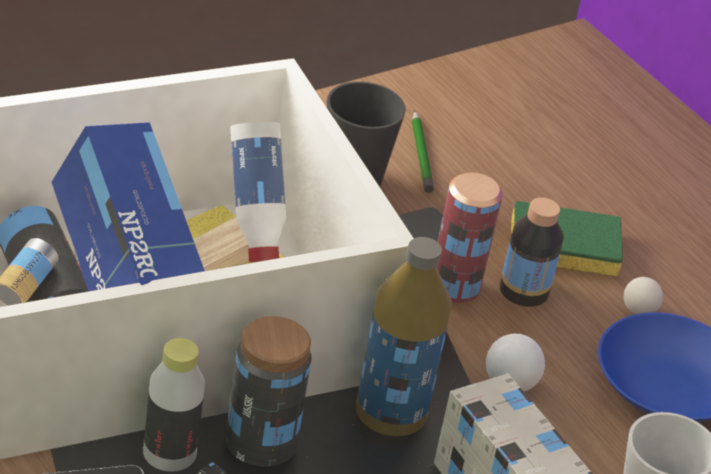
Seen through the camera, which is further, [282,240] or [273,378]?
[282,240]

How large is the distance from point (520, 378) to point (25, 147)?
1.726 ft

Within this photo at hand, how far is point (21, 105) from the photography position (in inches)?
75.54

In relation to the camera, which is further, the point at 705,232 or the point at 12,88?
the point at 12,88

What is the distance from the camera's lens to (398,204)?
215.7 cm

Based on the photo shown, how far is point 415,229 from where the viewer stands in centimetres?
211.2

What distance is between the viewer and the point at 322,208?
1.995m

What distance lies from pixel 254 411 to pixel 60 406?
171 millimetres

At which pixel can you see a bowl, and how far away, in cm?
(660, 364), 200.9 cm

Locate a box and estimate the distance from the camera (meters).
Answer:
(123,209), 1.773 meters

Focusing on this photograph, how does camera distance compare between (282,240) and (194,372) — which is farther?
(282,240)

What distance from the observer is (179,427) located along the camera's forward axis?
1775 millimetres

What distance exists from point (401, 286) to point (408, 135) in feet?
1.607

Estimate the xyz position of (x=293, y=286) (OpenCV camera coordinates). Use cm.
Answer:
(-5.5, 4.4, 180.3)

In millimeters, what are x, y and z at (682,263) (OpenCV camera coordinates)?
(348, 28, 2146)

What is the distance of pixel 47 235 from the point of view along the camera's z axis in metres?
1.937

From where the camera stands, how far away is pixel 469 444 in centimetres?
179.5

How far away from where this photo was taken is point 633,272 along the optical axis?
212.3cm

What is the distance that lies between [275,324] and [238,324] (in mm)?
43
